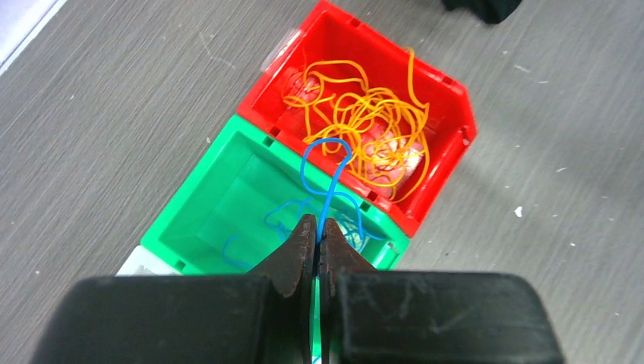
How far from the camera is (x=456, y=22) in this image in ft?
1.154

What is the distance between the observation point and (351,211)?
0.860 feet

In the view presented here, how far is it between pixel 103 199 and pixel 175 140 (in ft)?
0.293

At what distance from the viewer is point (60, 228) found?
0.312 metres

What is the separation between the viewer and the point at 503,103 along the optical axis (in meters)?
0.343

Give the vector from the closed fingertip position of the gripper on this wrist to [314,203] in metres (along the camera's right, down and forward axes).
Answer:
(-0.004, 0.001, 0.169)

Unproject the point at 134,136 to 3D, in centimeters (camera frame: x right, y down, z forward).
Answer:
(-18.6, -4.7, 32.4)

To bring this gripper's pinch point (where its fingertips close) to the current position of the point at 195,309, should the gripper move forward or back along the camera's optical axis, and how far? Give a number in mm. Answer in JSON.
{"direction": "back", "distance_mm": 117}

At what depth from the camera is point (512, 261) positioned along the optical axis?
324 millimetres

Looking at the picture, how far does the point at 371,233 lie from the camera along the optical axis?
0.933 ft

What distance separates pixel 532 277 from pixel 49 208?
1.567 feet

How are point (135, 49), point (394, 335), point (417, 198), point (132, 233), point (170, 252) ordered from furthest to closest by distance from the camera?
point (135, 49), point (132, 233), point (417, 198), point (170, 252), point (394, 335)

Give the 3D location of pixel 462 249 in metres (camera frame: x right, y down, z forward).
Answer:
(0.139, 0.065, 0.324)

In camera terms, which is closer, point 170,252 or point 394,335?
point 394,335

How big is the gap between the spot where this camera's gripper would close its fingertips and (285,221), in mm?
173

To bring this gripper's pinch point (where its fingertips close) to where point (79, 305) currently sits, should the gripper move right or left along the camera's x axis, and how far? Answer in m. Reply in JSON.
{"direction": "left", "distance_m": 0.022}

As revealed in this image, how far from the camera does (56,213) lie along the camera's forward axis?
0.313 metres

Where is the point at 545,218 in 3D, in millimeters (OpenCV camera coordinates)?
(228, 35, 330)

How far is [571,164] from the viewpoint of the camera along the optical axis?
13.31 inches

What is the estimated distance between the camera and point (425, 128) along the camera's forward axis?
318 mm

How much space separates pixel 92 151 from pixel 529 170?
442 mm

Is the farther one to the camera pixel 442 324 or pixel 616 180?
pixel 616 180

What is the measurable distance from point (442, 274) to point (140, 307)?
3.1 centimetres

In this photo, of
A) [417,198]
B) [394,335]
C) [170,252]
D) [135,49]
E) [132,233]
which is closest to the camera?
[394,335]

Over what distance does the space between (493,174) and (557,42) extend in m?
0.167

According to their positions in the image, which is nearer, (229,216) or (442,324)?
(442,324)

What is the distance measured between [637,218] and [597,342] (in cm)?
13.3
